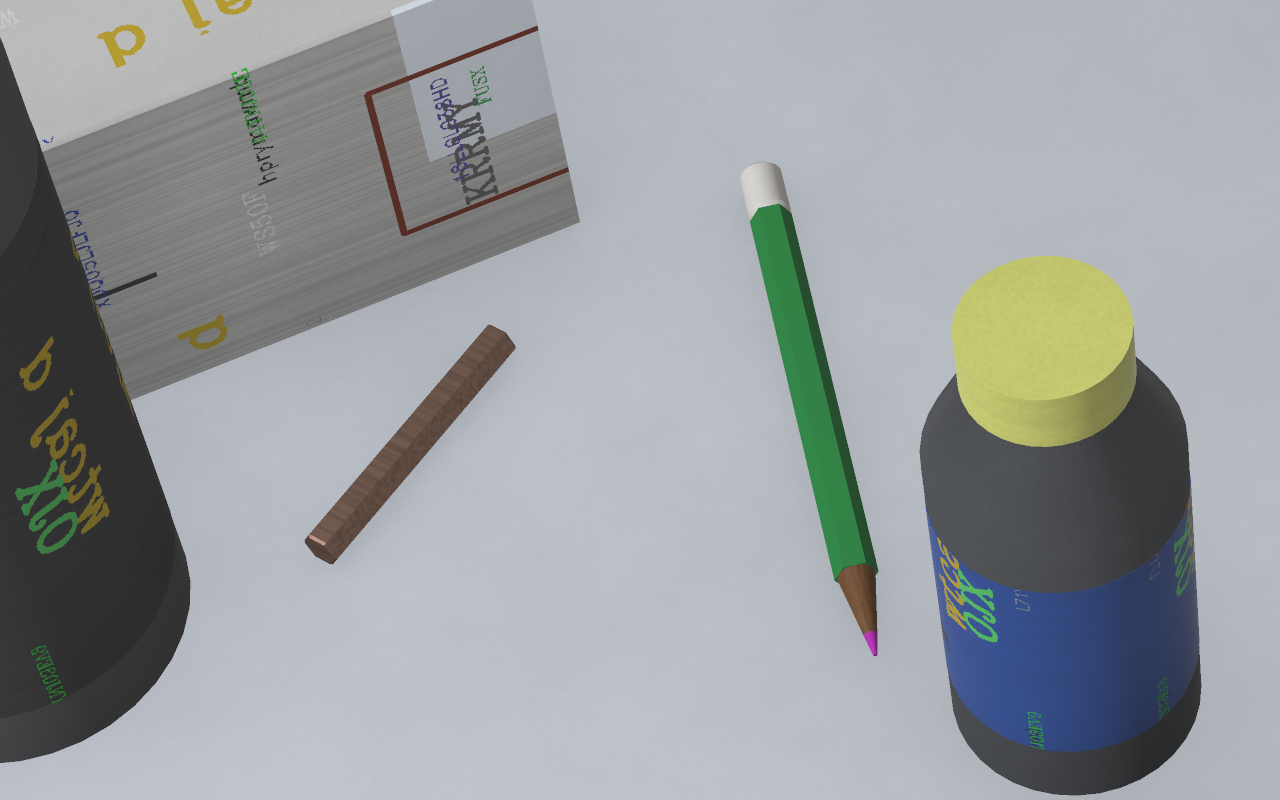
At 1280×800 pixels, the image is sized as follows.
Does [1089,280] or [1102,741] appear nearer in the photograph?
[1089,280]

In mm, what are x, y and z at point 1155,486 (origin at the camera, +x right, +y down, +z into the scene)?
(87, 15, 786)

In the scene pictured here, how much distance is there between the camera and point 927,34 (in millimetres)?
958

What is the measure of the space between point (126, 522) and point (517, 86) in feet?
0.388

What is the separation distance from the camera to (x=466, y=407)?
0.916 m

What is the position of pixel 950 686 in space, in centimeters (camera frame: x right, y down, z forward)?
(5.7, 5.2, 85.2)

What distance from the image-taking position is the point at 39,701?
86.6 cm

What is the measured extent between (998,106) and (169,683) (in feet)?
0.675

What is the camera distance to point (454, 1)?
87.7 cm

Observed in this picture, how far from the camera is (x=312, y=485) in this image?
0.909 m

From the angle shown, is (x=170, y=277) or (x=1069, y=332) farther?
(x=170, y=277)

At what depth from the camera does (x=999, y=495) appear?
78.2cm

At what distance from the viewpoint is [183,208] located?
89.1cm

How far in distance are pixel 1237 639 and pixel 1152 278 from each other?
86 millimetres

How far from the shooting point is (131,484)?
85.4cm

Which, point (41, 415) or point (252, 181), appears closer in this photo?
point (41, 415)

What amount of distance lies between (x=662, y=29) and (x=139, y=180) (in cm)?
13.7
